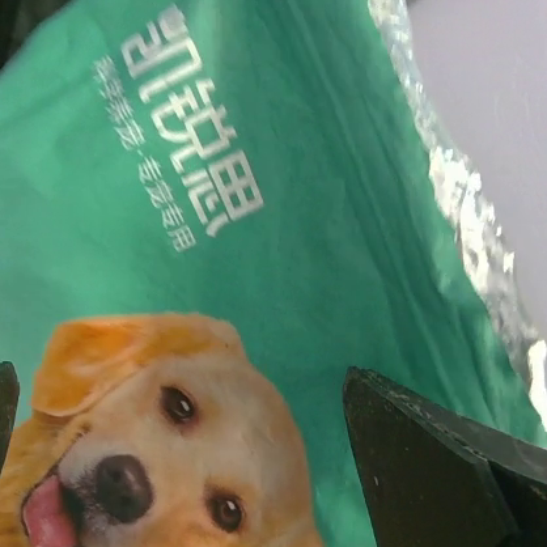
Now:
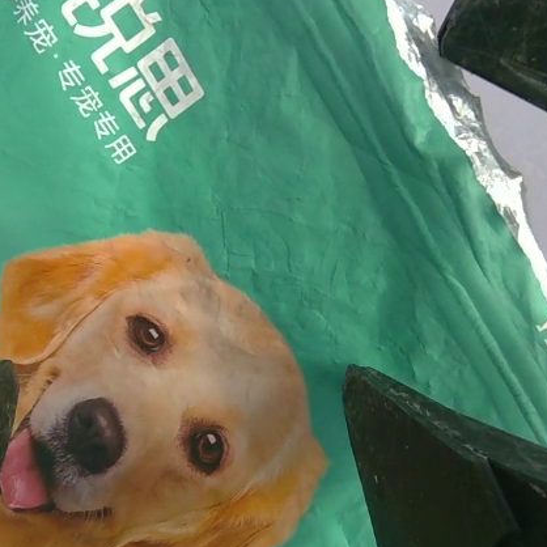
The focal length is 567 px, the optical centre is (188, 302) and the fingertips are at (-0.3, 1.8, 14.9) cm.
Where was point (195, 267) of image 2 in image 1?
[231, 353]
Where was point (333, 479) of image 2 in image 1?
out of view
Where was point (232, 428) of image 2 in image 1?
[248, 500]
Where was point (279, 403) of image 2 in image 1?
[288, 491]
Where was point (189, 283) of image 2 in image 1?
[223, 366]
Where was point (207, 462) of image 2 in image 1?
[227, 522]
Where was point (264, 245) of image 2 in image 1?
[296, 345]
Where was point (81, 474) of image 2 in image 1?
[111, 522]
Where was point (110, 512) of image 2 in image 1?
out of view
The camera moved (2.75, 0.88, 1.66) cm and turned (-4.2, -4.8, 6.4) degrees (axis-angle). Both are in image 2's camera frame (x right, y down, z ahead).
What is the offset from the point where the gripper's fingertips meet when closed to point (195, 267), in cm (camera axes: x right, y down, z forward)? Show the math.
Match in image 1: (231, 353)
Lens distortion: small
Corrected for the turn = (231, 353) rotated by (4.2, 4.8, -6.4) degrees = (282, 304)
Shift in x = 282 − 195 = 87 px
Pixels from centre = 282 − 188 = 94 px
Depth = (focal length × move right − pixels from centre × move ahead) / shift = (567 × 2.75 − 94 × 1.66) / 87 = (1559.25 − 156.04) / 87 = 1403.21 / 87 = 16.1 cm
Right of the camera = (x − centre x) × depth / focal length = (195 − 188) × 16.1 / 567 = 0.2 cm
Down from the camera = (y − centre y) × depth / focal length = (267 − 302) × 16.1 / 567 = -1.0 cm
Offset = (right, down, depth) − fingertips = (0.2, -1.0, 16.1) − (-0.3, 1.8, 14.9) = (0.5, -2.8, 1.2) cm
Would closing now pinch that exact spot? no
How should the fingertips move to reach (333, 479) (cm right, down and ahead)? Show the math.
Match in image 1: out of view, so can't triangulate
Depth by eye ≈ 14.6 cm
Right of the camera = (x − centre x) × depth / focal length = (333 − 188) × 14.6 / 567 = 3.7 cm
Down from the camera = (y − centre y) × depth / focal length = (479 − 302) × 14.6 / 567 = 4.6 cm
Offset = (right, down, depth) − fingertips = (3.7, 4.6, 14.6) − (-0.3, 1.8, 14.9) = (4.0, 2.8, -0.3) cm
Would closing now pinch that exact spot? maybe
